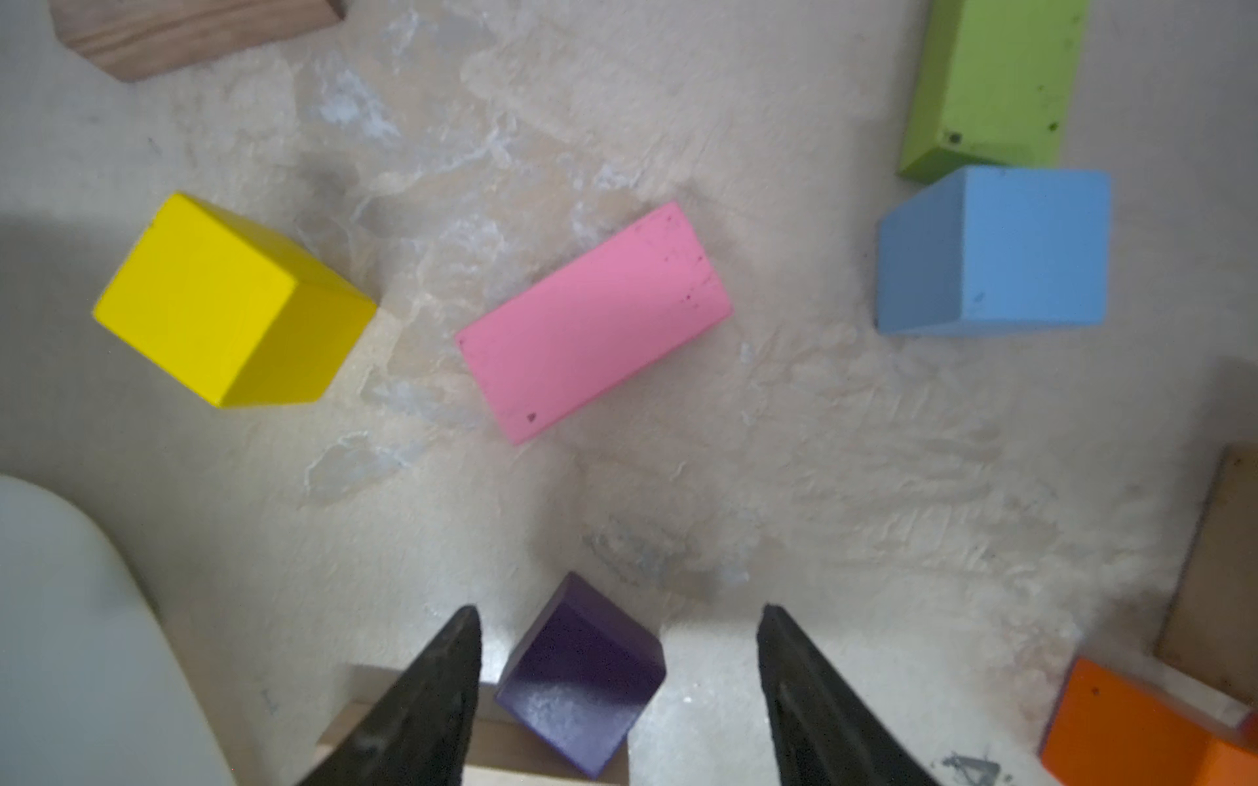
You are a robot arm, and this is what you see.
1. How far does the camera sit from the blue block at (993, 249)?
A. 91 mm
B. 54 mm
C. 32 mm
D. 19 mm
A. 91 mm
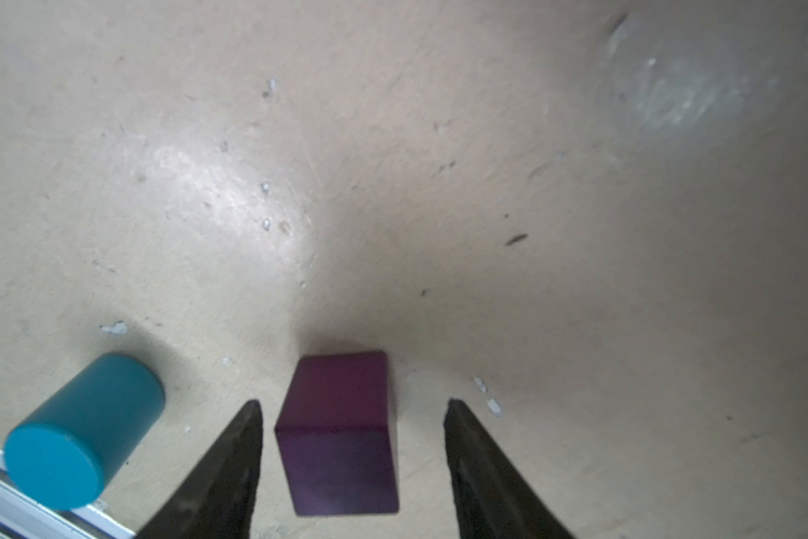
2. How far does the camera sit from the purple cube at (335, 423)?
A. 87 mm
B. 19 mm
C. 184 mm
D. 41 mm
A. 87 mm
